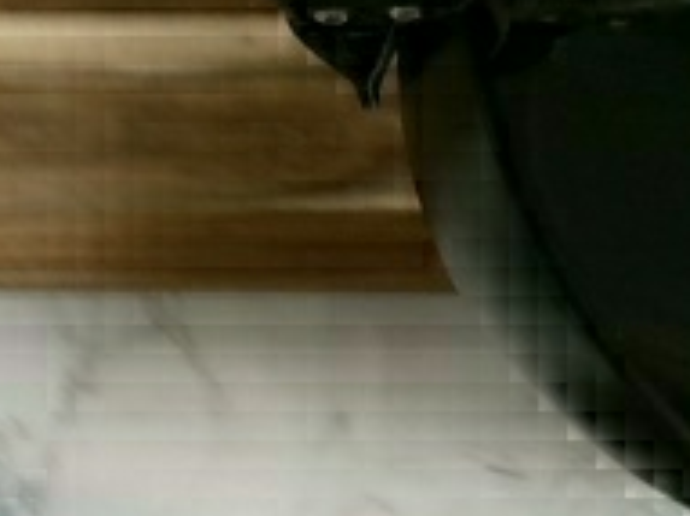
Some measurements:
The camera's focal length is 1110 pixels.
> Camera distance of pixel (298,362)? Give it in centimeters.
Pixel (298,362) is at a depth of 36.1 centimeters.
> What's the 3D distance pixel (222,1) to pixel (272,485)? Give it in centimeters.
Pixel (272,485) lies at a distance from pixel (222,1) of about 15.8 centimeters.
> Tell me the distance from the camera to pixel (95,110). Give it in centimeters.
The depth of pixel (95,110) is 35.4 centimeters.
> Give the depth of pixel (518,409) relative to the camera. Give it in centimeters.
In camera coordinates, pixel (518,409) has a depth of 37.0 centimeters.
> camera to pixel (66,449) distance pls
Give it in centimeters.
The distance from the camera to pixel (66,449) comes out to 34.6 centimeters.
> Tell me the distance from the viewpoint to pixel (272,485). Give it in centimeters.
In this image, the depth of pixel (272,485) is roughly 35.5 centimeters.
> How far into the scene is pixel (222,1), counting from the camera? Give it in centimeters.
Judging by eye, pixel (222,1) is 36.6 centimeters from the camera.
